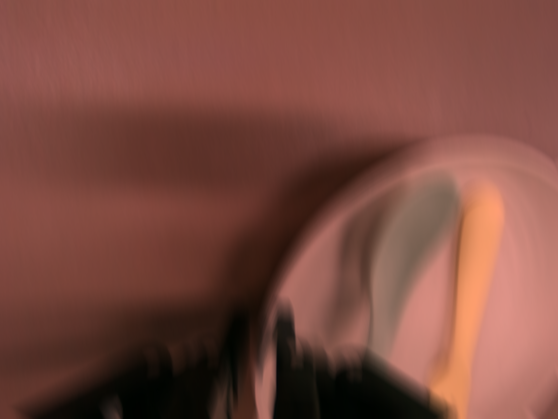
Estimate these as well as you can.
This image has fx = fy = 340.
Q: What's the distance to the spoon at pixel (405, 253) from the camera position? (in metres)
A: approx. 0.166 metres
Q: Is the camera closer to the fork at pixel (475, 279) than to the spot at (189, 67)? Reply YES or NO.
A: NO
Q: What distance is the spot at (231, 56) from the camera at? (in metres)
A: approx. 0.133 metres
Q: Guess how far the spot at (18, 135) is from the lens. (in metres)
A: approx. 0.117 metres
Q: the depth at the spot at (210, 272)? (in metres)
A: approx. 0.153 metres
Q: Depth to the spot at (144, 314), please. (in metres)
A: approx. 0.148 metres
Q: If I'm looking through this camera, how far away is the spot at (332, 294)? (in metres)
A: approx. 0.173 metres
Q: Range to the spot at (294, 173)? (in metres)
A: approx. 0.154 metres
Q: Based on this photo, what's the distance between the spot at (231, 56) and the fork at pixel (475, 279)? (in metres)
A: approx. 0.173 metres
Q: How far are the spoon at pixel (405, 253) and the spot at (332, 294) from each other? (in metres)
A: approx. 0.042 metres
